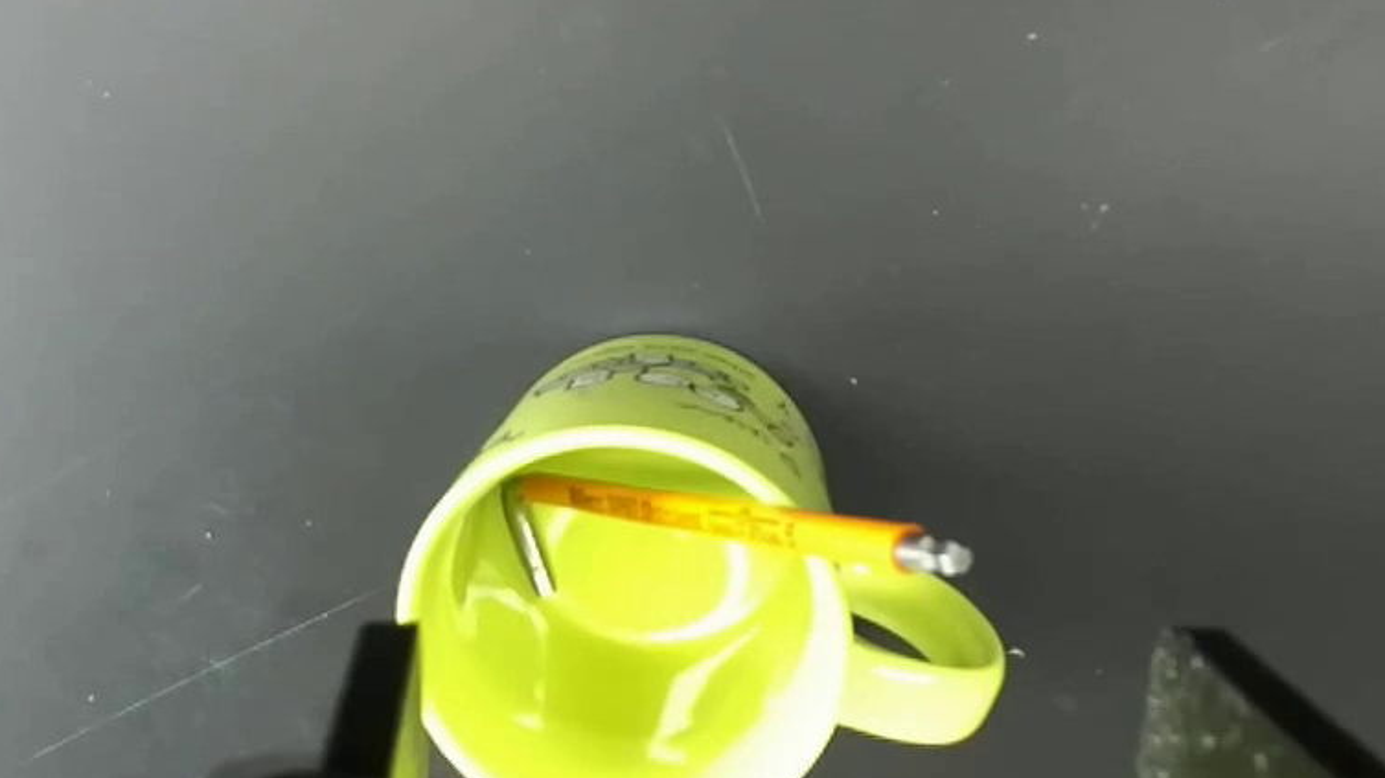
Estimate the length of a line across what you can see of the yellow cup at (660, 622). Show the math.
Physical size ≈ 8.8 cm
Edges: (485, 442), (807, 773)
Apparent size = √((807 − 485)² + (773 − 442)²) = 462 px
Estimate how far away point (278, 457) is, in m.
0.359
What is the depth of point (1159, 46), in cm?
29.6
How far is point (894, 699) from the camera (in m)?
0.267
